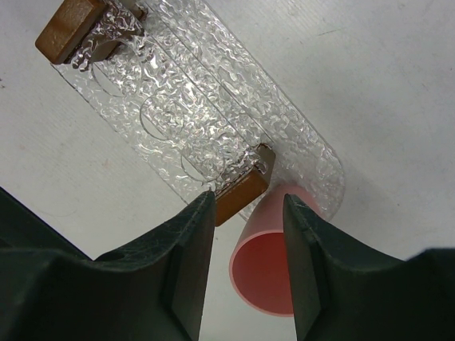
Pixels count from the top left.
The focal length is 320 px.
**Question:** Where is the round pink cup near (258, 266) left-right relative to the gripper fingers, and how far? (in m)
**Answer:** Right: 0.007m.

**Question:** How far must you still advance to be level with the round pink cup near (258, 266)? (in m)
**Answer:** 0.020m.

